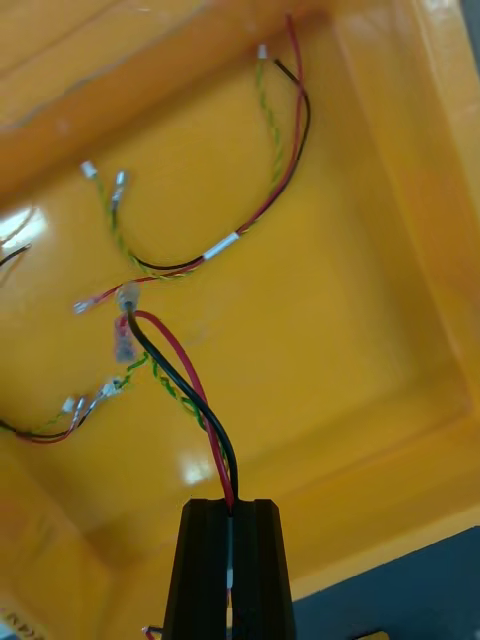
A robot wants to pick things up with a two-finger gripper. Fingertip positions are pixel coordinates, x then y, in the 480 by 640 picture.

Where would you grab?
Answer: [[65, 344], [230, 414]]

